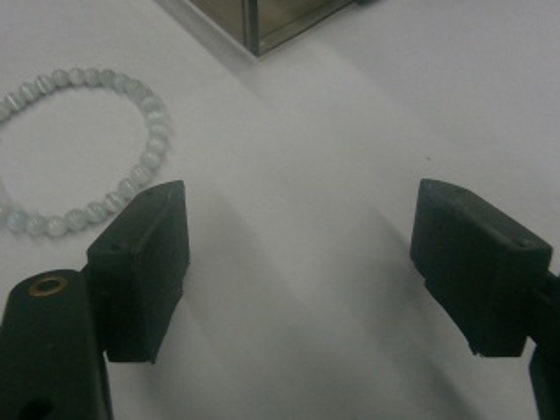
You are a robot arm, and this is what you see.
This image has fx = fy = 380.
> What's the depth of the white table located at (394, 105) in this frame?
136 millimeters
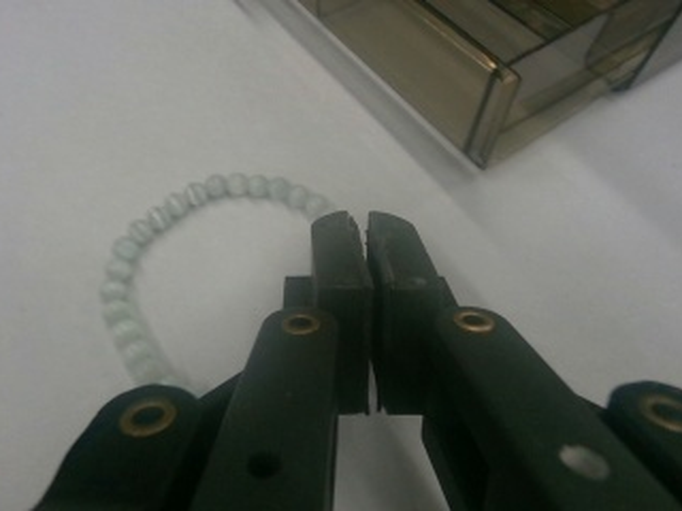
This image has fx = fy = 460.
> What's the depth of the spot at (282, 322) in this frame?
73 millimeters
